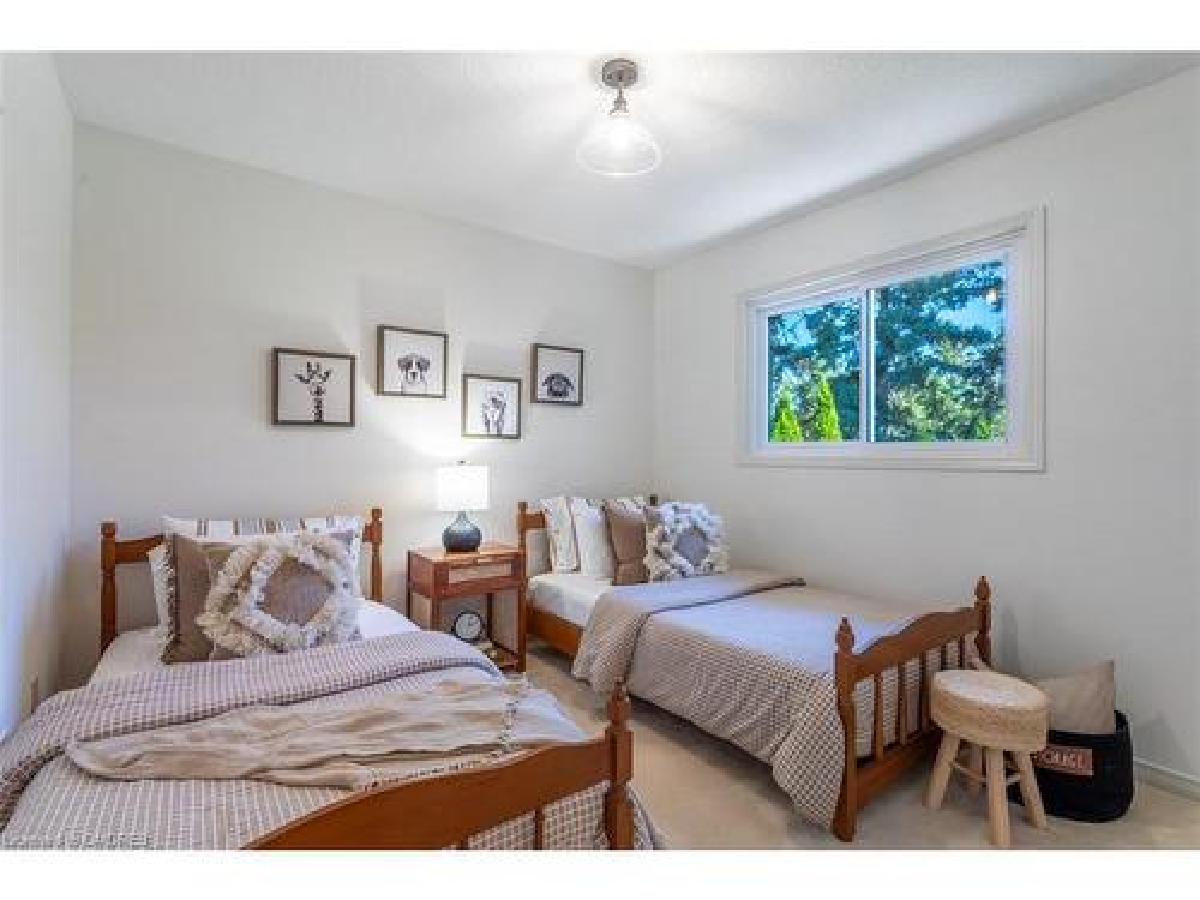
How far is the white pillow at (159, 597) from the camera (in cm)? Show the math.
Edges: (156, 546), (165, 638)
Physical size ≈ 32.4 cm
Size in pixels = √((165 - 156)² + (638 - 546)²) = 92 px
Focal length ≈ 580 px
Distance = focal length · physical size / size in pixels = 580 · 32.4 / 92 = 204.3 cm
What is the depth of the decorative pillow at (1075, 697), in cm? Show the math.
Edges: (1035, 683), (1115, 683)
Physical size ≈ 26.7 cm
Size in pixels = 1115 - 1035 = 80 px
Distance = focal length · physical size / size in pixels = 580 · 26.7 / 80 = 193.6 cm
